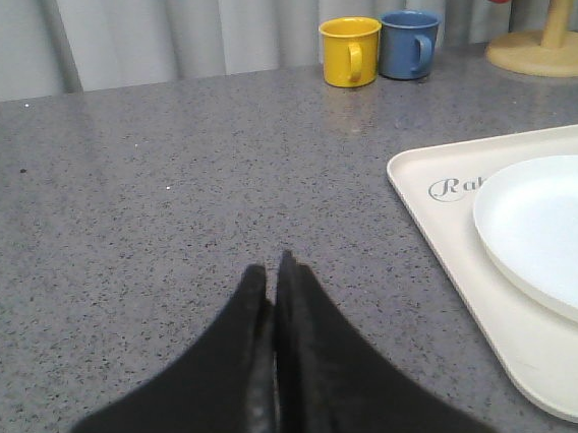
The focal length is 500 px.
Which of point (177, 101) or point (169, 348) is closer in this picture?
point (169, 348)

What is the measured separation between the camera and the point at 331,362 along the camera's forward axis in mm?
78

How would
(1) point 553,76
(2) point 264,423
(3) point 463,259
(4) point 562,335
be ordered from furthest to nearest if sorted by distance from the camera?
(1) point 553,76 → (3) point 463,259 → (4) point 562,335 → (2) point 264,423

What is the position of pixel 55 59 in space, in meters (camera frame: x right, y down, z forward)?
(-0.313, -0.211, 0.658)

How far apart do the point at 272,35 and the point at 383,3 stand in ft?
0.52

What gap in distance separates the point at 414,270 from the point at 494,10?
0.51 meters

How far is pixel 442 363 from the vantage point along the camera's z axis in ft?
0.96

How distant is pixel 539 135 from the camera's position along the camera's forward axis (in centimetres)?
47.1

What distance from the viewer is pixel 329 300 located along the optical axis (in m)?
0.10

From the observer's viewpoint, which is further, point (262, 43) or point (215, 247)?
point (262, 43)

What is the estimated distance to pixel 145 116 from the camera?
596 millimetres

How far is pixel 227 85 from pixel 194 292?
1.267ft

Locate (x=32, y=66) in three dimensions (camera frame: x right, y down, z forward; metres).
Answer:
(-0.339, -0.198, 0.648)

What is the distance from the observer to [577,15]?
717 mm

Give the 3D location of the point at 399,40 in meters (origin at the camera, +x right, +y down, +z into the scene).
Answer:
(0.133, -0.213, 0.596)

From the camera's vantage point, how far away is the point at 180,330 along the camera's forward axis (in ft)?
1.06

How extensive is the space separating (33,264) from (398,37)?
0.46 m

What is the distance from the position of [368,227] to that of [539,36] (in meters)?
0.48

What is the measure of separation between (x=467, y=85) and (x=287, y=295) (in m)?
0.57

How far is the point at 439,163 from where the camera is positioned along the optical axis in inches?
18.05

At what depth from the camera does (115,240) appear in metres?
0.40

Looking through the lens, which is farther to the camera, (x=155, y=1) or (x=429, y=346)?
(x=155, y=1)

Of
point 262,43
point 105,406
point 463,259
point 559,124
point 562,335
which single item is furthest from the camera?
point 262,43
